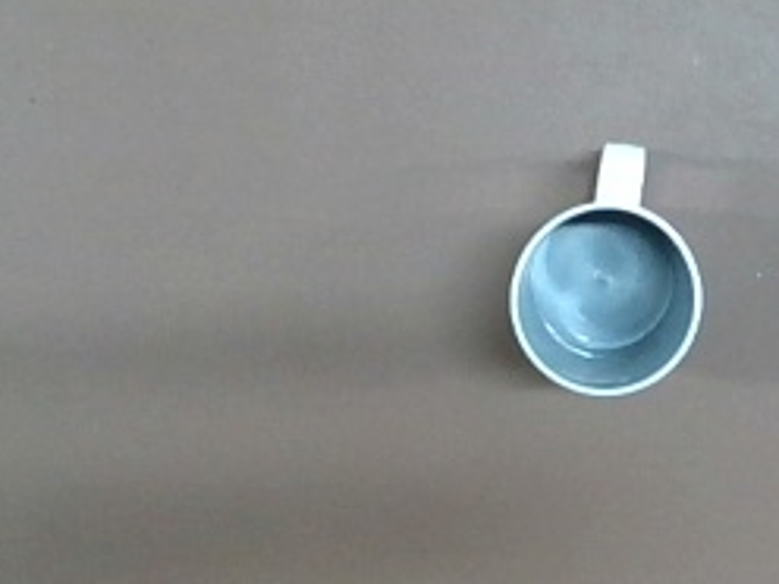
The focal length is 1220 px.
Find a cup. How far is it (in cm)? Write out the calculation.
Position in the image: (604, 287)
Endpoints: (545, 375), (667, 223)
Span in the image = sqrt((667 - 545)^2 + (375 - 223)^2) = 195 px
Real span: about 9.3 cm
Depth = focal length * real span / span in the image = 1220 * 9.3 / 195 = 58.2 cm
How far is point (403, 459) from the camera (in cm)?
64.0
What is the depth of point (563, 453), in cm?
63.5
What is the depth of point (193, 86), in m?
0.615
